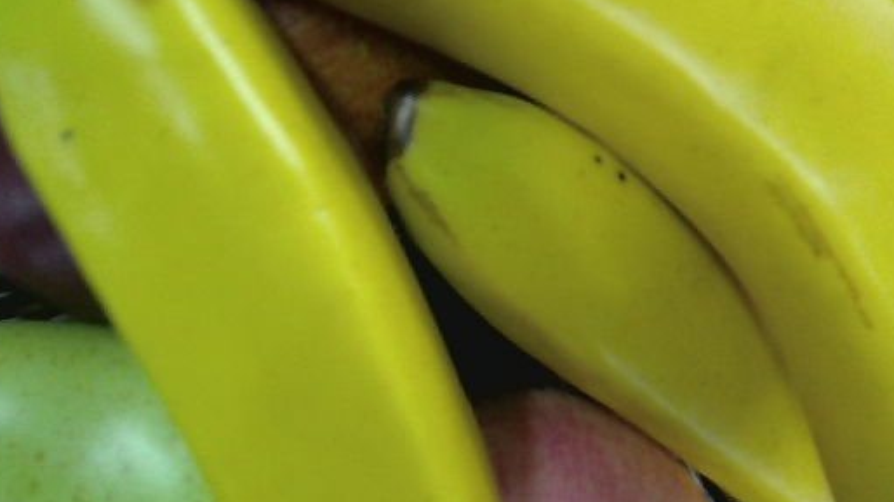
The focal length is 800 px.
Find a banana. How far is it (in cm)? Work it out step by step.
Position in the image: (220, 214)
Edges: (125, 341), (382, 210)
Size in pixels = √((382 - 125)² + (341 - 210)²) = 288 px
Actual size ≈ 3.6 cm
Depth = focal length · actual size / size in pixels = 800 · 3.6 / 288 = 10.0 cm
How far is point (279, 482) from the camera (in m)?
0.099
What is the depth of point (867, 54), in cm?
9.5
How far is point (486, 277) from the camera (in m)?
0.124
